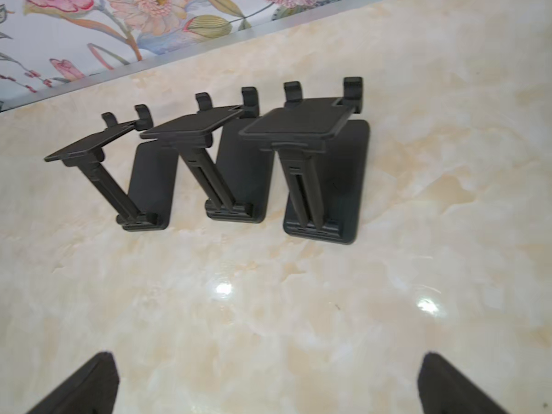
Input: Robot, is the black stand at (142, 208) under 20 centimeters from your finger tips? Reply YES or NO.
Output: NO
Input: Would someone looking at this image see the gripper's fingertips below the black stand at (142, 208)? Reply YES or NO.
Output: YES
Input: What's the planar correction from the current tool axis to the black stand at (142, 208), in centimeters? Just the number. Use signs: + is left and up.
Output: (16.4, -9.6)
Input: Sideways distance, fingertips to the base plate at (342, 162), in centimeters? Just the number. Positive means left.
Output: -6.8
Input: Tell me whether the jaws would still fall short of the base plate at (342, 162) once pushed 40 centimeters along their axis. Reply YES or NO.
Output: NO
